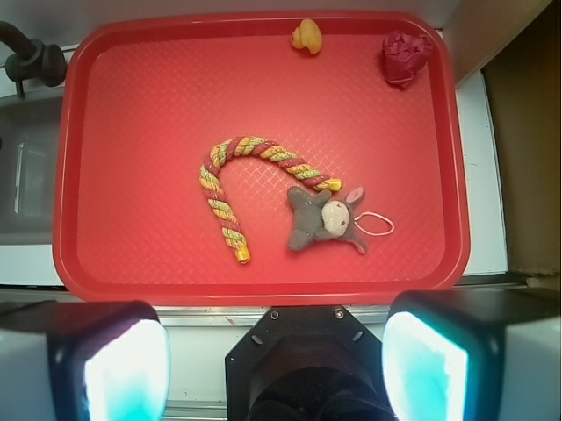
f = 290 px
The distance from the tray at pixel (133, 132) to point (372, 152) is 25.0 cm.
The scene depth at the tray at pixel (133, 132) is 30.0 cm.
Point (45, 190) lies at roughly 29.7 cm from the camera.
The camera's distance to point (376, 57) comes out to 30.9 cm.
Point (195, 213) lies at roughly 28.9 cm from the camera.
Relative to the camera, point (449, 196) sits at a depth of 28.2 cm.
Point (372, 152) appears at a camera distance of 29.4 cm.
